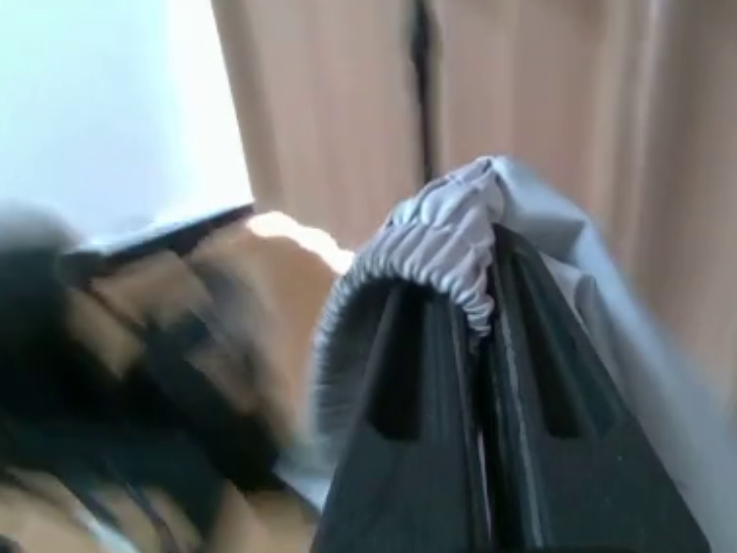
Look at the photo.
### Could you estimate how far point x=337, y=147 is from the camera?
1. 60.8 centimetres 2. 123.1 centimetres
2. 123.1 centimetres

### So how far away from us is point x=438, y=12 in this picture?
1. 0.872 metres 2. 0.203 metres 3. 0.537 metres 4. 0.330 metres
1. 0.872 metres

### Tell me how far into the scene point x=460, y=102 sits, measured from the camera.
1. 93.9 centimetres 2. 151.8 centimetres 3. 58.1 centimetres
1. 93.9 centimetres

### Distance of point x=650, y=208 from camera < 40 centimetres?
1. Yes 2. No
2. No

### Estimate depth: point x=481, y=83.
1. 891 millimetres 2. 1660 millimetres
1. 891 millimetres

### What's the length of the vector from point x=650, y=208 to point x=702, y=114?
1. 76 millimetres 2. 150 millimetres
2. 150 millimetres

